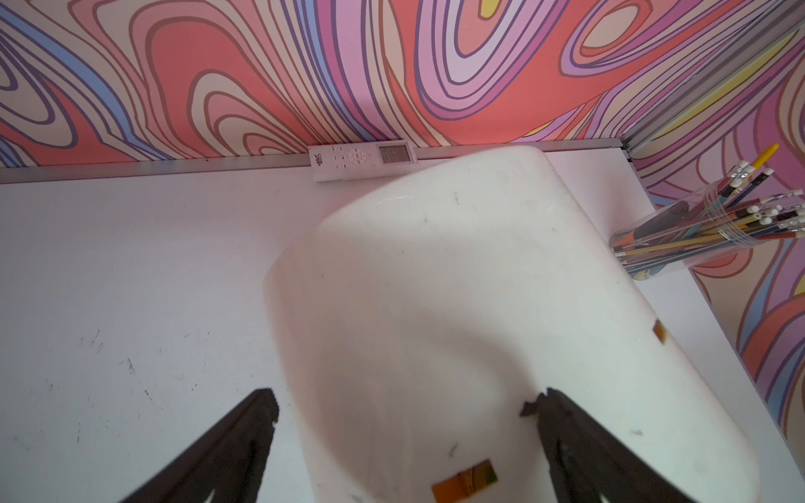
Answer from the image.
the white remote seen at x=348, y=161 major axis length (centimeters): 15.0
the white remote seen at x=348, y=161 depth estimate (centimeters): 39.4
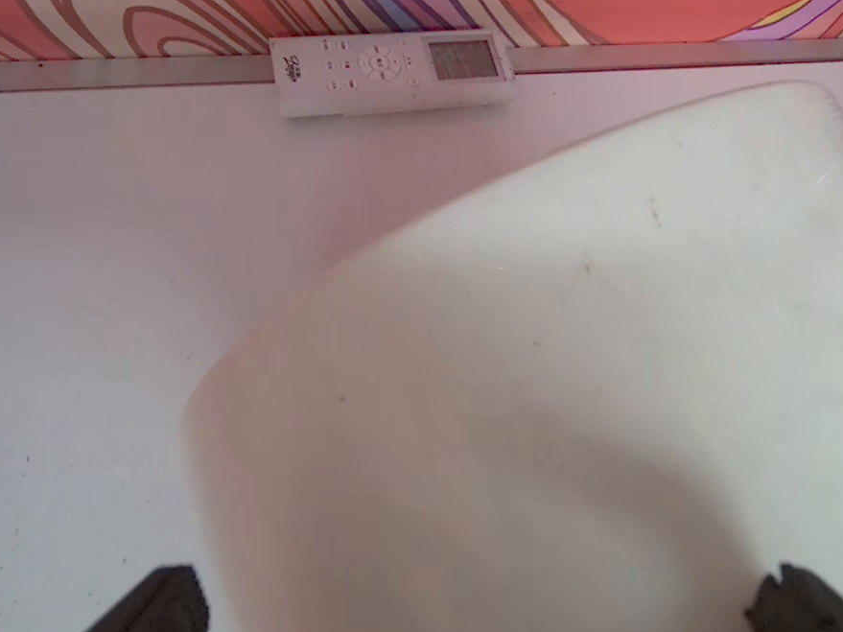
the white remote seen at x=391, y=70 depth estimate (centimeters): 40.7
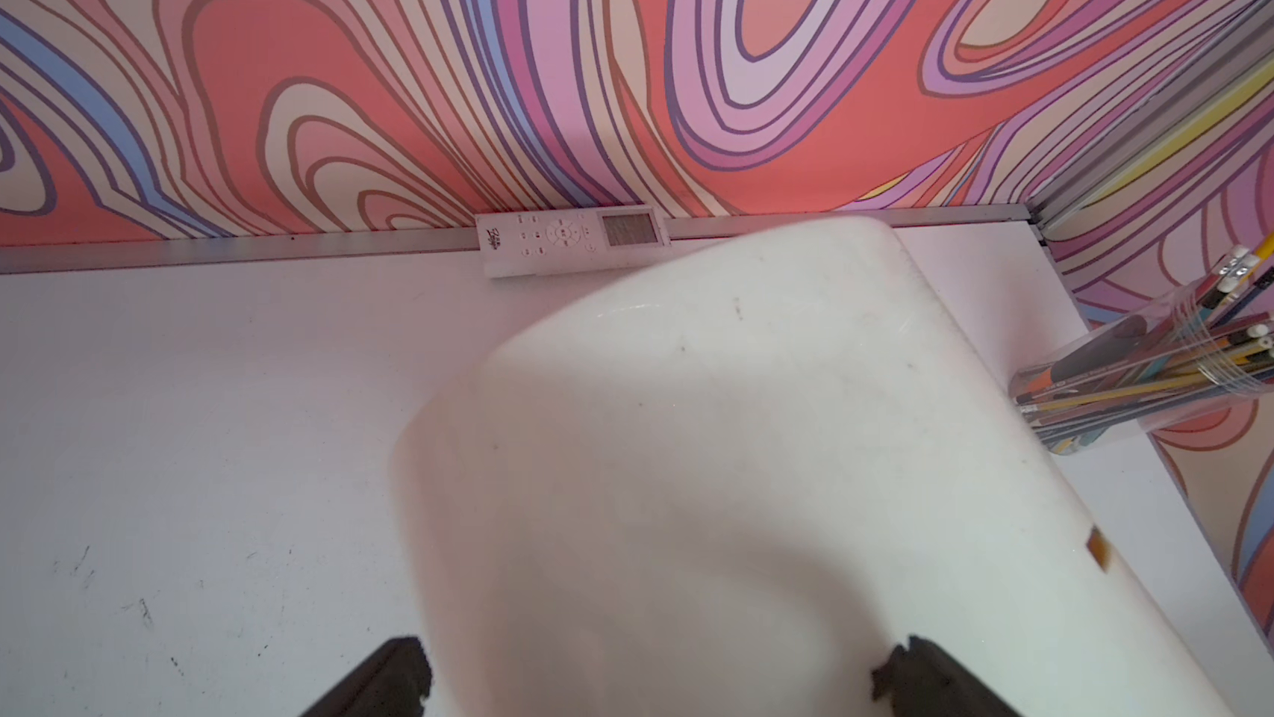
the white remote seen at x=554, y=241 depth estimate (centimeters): 39.5
